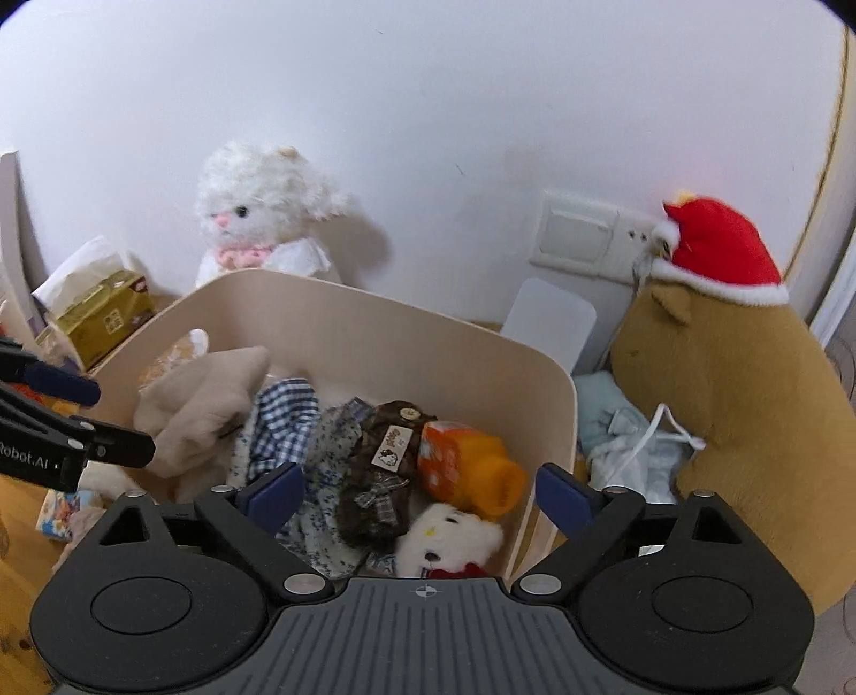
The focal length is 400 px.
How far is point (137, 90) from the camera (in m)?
0.287
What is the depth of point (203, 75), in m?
0.291
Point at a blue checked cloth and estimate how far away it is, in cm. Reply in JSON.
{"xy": [281, 422], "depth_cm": 24.8}
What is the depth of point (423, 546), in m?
0.213
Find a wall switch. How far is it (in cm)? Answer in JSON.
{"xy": [578, 235], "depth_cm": 40.2}
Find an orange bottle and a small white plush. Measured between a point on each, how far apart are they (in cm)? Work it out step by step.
Orange bottle: at (466, 465), depth ≈ 25.7 cm
Small white plush: at (450, 540), depth ≈ 21.6 cm
Offset across the image ≈ 3.8 cm
Depth offset = 25.7 − 21.6 = 4.1 cm
Distance = √(offset across the image² + depth offset²) = √(3.8² + 4.1²) = 5.6 cm
